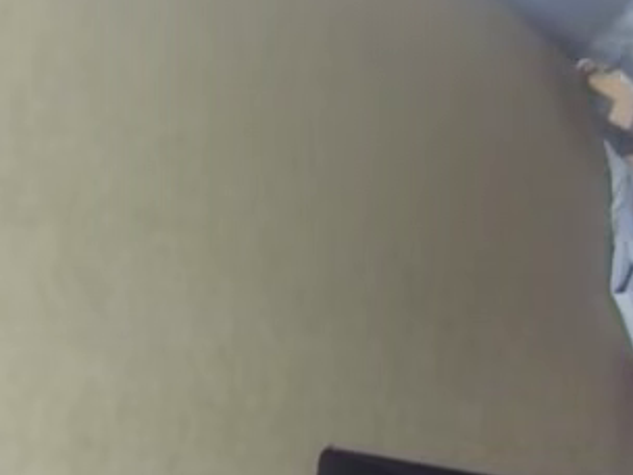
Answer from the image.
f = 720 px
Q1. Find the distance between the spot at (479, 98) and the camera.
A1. about 579 millimeters

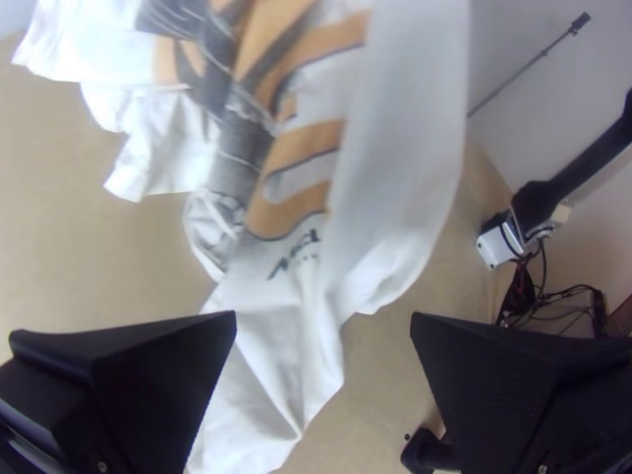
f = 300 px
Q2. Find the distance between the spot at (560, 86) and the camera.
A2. about 784 millimeters

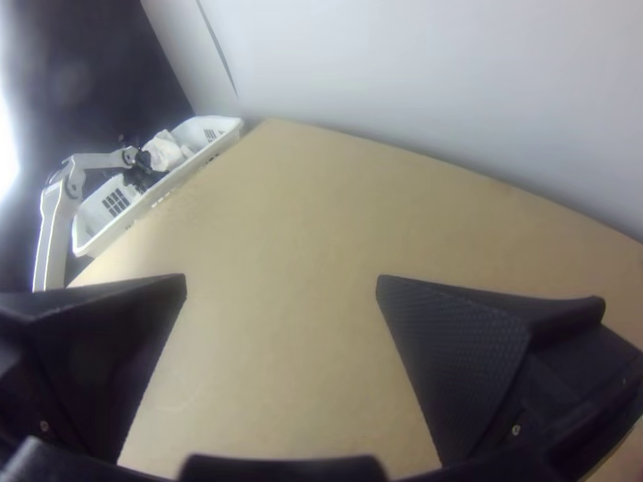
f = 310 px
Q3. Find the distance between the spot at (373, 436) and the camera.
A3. about 273 millimeters

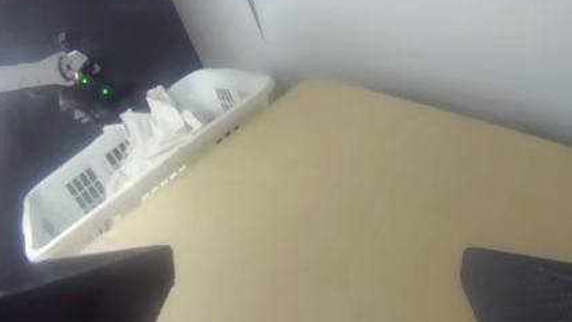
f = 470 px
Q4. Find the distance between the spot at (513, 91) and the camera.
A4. about 648 millimeters

